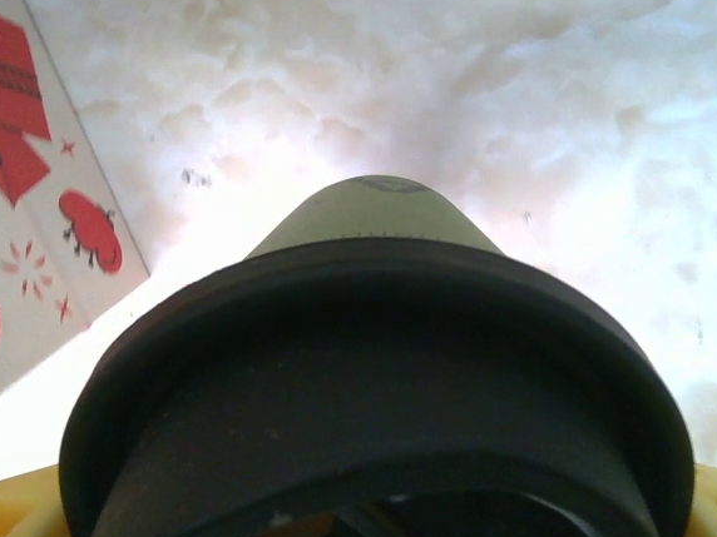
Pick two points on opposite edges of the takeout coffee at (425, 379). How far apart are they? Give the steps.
Actual size ≈ 7.1 cm
Endpoints: (89, 379), (661, 379)
Apparent size = 661 - 89 = 572 px
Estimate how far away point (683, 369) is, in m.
0.245
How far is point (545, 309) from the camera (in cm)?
5.8
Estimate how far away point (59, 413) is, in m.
0.266
